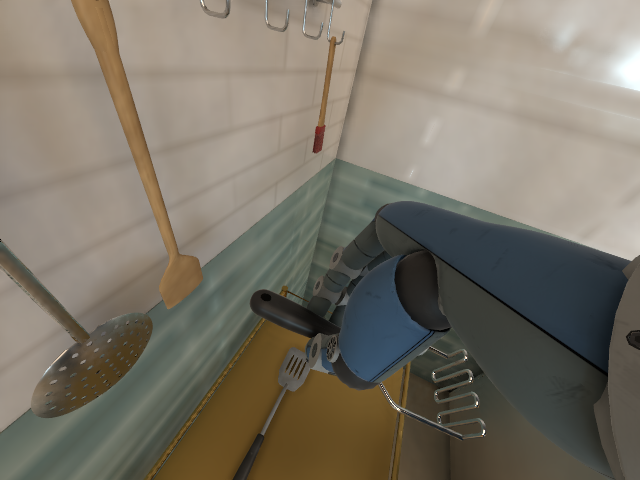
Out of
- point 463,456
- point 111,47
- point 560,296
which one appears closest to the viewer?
point 560,296

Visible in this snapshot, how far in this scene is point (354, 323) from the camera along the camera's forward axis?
0.426ft

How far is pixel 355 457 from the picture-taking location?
53.2 cm

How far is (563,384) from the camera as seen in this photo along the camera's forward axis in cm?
5.8

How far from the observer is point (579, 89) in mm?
606

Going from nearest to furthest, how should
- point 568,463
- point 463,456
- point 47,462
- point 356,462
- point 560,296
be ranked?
point 560,296 < point 47,462 < point 356,462 < point 568,463 < point 463,456

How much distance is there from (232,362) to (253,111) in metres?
0.554

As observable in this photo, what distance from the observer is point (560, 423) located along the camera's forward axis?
0.203 ft

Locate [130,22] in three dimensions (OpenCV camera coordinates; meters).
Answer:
(-0.164, -0.188, 0.203)

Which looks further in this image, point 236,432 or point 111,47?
point 236,432

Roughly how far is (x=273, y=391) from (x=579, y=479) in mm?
958

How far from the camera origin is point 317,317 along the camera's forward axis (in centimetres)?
25.0

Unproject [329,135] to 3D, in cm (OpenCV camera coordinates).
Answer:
(3.2, -35.1, 78.7)

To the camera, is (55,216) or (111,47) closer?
(111,47)

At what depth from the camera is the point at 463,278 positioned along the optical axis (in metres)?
0.087

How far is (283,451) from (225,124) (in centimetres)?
66.3

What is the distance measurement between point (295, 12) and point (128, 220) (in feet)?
1.372

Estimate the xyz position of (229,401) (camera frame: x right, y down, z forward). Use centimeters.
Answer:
(-21.9, 39.0, 56.7)

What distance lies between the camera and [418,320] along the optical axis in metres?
0.108

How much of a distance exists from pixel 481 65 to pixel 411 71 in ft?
0.604

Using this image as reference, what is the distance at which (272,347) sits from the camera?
0.681 m

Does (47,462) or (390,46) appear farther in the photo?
(390,46)

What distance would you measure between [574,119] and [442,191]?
0.364 meters
